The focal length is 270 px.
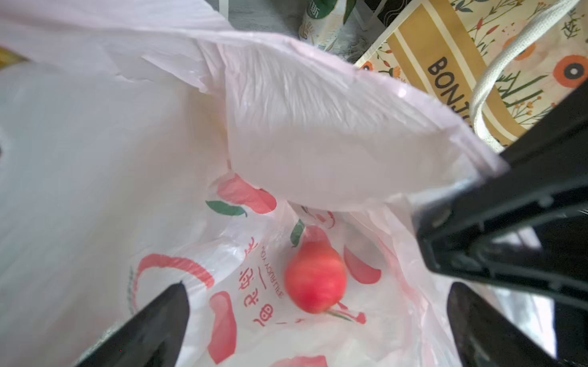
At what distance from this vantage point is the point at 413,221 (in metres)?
0.080

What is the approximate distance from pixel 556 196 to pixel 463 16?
1.070 ft

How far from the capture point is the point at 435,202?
7.4 centimetres

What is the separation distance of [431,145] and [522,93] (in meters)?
0.295

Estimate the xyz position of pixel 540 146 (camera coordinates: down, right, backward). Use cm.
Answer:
(-0.8, 6.0, -5.9)

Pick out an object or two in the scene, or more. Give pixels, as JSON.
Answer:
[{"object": "blurred small red fruit", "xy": [315, 275]}]

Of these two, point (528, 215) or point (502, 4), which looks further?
point (502, 4)

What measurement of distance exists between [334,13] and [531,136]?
366 mm

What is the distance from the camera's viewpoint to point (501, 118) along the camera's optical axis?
29.1 cm

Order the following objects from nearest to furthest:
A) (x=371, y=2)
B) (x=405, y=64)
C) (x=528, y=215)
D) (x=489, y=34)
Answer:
(x=528, y=215) < (x=489, y=34) < (x=405, y=64) < (x=371, y=2)

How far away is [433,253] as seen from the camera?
0.252ft

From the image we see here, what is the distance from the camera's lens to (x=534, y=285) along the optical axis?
0.069 m

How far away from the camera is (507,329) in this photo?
6.9cm

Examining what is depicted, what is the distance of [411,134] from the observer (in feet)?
0.249

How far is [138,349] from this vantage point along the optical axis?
82 mm

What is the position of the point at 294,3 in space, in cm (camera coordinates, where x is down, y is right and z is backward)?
(-31.0, 0.1, -45.9)

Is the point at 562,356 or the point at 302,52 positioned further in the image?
the point at 562,356

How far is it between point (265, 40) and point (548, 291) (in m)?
0.109
